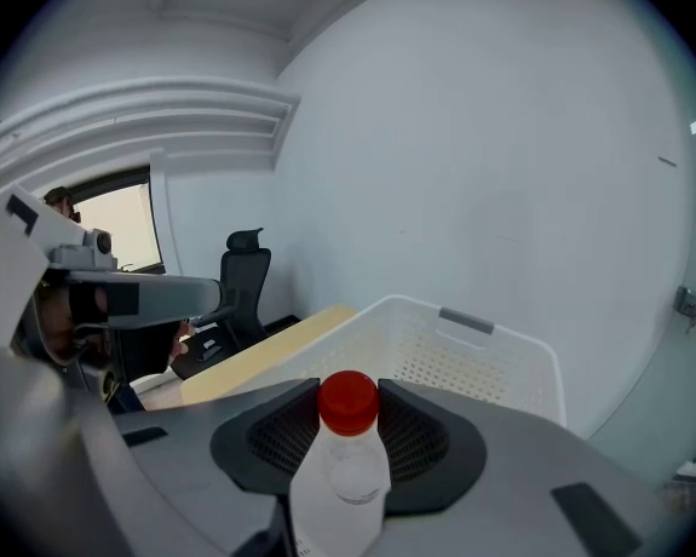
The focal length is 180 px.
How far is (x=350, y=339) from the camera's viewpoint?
239 mm

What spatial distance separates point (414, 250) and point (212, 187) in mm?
1513

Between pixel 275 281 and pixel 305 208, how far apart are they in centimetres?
80.5

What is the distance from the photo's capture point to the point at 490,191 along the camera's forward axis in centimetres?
50.6

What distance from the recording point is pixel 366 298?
106.8cm

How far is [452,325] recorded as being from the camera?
0.242 meters

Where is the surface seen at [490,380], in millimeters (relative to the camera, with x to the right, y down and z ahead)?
(206, 145, 202)

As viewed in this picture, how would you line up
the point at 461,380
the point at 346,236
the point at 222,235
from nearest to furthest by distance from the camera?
the point at 461,380, the point at 346,236, the point at 222,235

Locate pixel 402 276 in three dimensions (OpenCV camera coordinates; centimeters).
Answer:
(26.0, -0.9, 85.6)

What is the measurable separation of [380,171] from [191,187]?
53.49 inches

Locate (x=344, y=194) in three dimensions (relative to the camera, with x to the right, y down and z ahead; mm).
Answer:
(-21, -468, 977)

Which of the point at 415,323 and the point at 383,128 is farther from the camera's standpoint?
the point at 383,128

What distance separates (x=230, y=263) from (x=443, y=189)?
1.382 m

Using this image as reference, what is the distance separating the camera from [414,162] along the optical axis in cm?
66.6

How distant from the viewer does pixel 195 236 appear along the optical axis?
1.169 m

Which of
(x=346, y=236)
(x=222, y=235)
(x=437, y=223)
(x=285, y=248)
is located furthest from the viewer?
(x=285, y=248)

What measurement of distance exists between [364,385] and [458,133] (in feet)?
2.692

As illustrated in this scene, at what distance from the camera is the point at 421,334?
0.275m

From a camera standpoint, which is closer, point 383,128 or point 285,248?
point 383,128

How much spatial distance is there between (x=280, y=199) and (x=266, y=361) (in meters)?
1.431

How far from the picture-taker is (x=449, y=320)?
24.3 cm

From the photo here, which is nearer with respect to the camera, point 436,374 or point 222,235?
point 436,374

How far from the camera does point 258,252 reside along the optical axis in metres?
1.128
